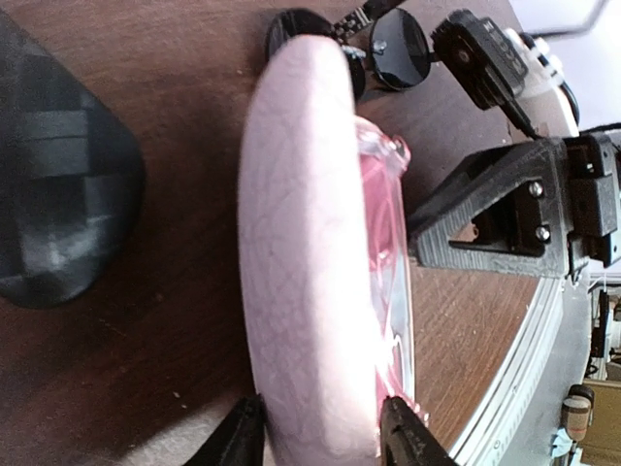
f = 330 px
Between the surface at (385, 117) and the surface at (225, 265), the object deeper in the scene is the surface at (385, 117).
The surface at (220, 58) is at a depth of five inches.
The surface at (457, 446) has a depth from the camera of nine inches.
